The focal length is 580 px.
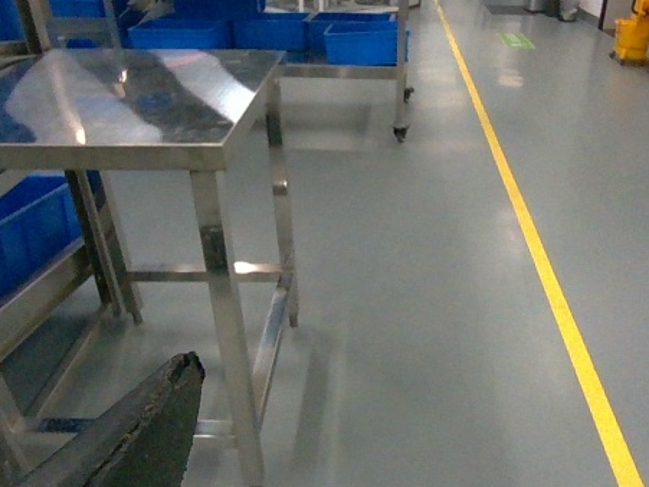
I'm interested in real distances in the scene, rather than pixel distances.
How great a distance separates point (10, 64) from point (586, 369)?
5.086 ft

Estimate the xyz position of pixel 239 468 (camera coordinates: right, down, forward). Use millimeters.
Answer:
(-184, 496, 1289)

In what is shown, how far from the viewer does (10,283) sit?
1439 mm

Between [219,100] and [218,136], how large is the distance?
18.6 cm

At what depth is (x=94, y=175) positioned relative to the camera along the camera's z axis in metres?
1.514

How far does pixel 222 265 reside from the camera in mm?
921

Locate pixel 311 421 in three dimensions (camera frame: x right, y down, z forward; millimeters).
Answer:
(-29, 428, 1396)

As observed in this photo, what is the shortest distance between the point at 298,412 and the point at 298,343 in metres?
0.264

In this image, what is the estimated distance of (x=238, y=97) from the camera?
1.029 meters

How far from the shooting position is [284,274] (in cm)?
160.6

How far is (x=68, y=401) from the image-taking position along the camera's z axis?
1.502 m

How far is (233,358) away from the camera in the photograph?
102.7cm

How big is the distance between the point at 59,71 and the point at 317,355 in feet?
3.004

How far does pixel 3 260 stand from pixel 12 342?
0.191 metres

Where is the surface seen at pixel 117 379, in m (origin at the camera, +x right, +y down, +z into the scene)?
(-0.536, 0.356, 1.563)

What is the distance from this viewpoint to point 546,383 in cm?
145.6

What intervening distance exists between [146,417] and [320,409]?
139.9cm

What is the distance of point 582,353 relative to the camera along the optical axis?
154.4cm
